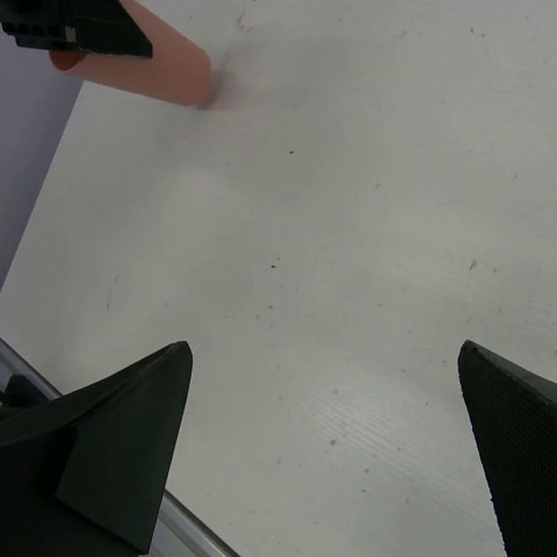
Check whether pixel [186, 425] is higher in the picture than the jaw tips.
No.
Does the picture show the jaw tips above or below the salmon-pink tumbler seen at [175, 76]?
In the picture, the jaw tips are below the salmon-pink tumbler seen at [175, 76].
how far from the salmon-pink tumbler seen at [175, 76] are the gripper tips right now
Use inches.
My estimate: 14.9 inches.
